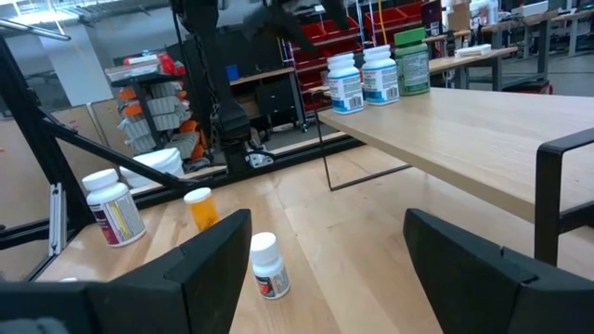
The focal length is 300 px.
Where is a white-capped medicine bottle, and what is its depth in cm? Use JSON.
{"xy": [266, 260], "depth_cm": 31.0}
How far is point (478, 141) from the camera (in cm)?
23.2
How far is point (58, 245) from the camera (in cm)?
56.1
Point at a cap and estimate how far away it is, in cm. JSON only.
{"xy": [102, 179], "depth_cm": 49.5}
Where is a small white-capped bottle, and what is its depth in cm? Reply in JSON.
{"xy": [343, 74], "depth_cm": 41.8}
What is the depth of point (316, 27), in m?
4.41
